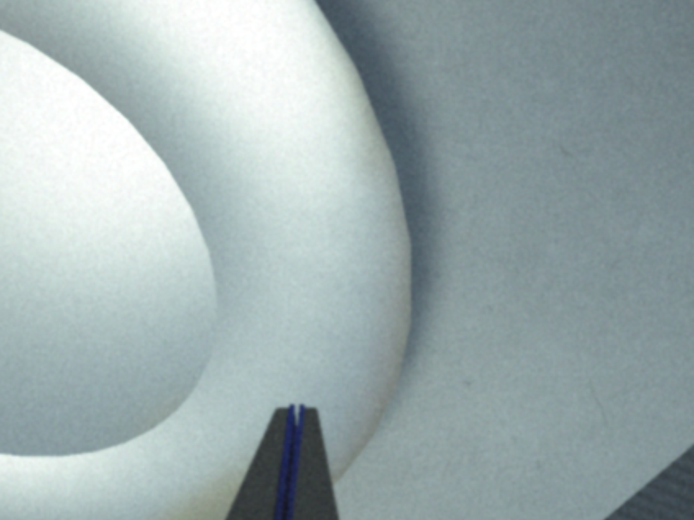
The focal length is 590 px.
Depth reading at the plate at (87, 226)? Answer: 16.2 centimetres
In this picture, how far from the camera is the surface at (285, 314)? Answer: 16.7 centimetres
how far away is the surface at (319, 79) from the camera in this shot Answer: 13.1 centimetres
